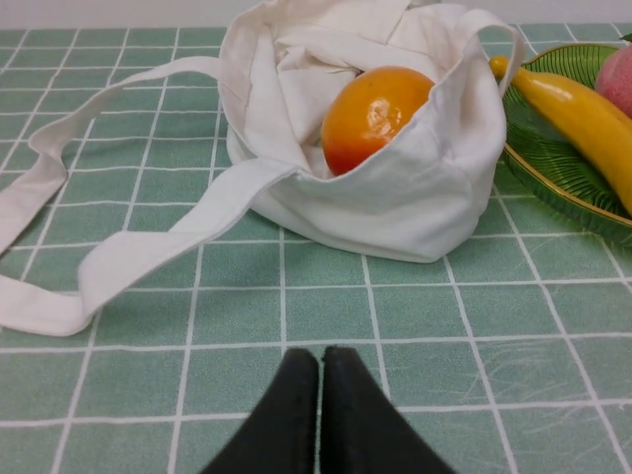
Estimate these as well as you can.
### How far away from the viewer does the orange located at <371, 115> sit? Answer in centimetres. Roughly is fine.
It's about 33 cm away.

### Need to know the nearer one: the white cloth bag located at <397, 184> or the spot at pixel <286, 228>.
It's the white cloth bag located at <397, 184>.

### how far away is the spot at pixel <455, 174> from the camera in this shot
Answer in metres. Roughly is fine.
That's 0.28 m.

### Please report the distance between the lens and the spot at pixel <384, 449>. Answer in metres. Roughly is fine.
I'd estimate 0.08 m.

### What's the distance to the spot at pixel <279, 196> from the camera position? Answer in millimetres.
Around 318 mm.

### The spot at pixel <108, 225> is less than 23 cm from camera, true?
No

